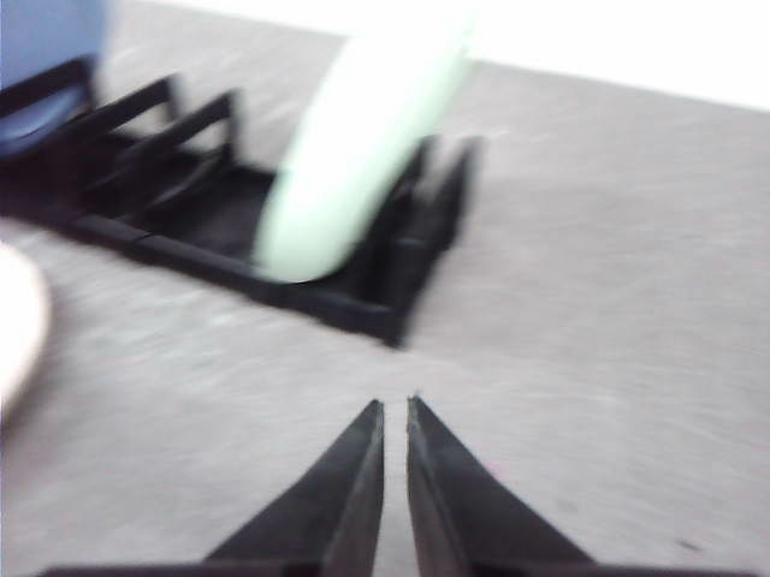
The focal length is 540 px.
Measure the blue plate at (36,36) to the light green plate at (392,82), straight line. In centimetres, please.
29.2 cm.

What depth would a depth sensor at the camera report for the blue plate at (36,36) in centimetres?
35.6 cm.

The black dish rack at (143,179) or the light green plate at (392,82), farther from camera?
The black dish rack.

